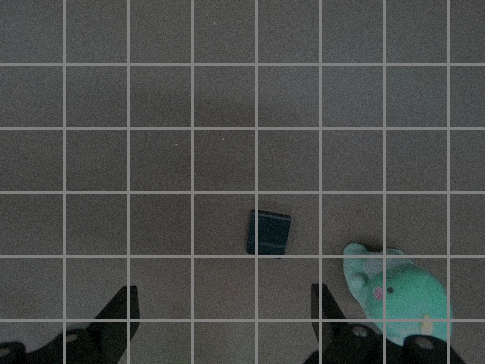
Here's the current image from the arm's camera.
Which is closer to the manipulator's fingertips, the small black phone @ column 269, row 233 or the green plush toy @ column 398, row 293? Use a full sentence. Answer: When the small black phone @ column 269, row 233 and the green plush toy @ column 398, row 293 are compared by distance to the fingertips, the closer is the green plush toy.
